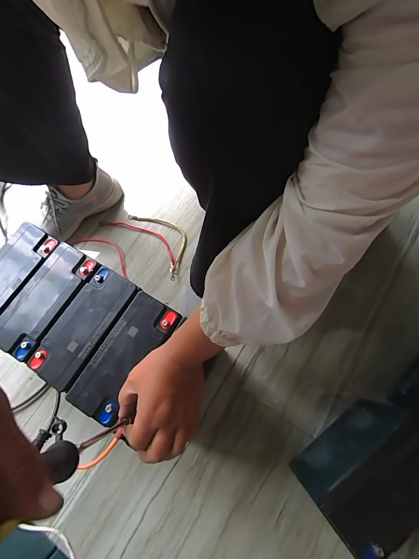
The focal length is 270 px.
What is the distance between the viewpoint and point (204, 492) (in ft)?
1.616

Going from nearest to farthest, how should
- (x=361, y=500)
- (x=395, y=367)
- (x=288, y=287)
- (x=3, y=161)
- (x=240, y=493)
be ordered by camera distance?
(x=288, y=287)
(x=361, y=500)
(x=3, y=161)
(x=240, y=493)
(x=395, y=367)

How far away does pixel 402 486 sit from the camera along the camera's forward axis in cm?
34.3

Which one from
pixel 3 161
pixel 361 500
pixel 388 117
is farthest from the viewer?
pixel 3 161

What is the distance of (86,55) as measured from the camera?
29.4 centimetres

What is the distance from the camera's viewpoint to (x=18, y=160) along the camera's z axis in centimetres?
45.7

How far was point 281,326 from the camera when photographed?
251 millimetres

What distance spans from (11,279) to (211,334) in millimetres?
347

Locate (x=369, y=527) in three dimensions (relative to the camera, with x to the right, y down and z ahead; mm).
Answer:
(193, 298, 330)

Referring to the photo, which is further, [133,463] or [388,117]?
[133,463]

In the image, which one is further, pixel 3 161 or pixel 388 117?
pixel 3 161

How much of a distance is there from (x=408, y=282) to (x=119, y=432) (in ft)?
2.214

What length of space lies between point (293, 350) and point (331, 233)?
41.8cm

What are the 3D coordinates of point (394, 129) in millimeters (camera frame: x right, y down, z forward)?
(99, -81, 147)

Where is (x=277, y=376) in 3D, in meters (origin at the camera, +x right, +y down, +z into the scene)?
(0.138, 0.195, 0.555)

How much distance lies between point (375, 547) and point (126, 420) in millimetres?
333

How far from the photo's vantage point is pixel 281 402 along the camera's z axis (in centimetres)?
53.9

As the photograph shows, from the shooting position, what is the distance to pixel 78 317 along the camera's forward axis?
0.417 meters

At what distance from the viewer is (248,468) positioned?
1.654 feet

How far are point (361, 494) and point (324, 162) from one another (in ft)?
1.326

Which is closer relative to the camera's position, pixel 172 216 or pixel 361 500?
pixel 361 500

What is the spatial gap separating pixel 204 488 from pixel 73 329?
369 millimetres

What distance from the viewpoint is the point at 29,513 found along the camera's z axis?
12.8 cm
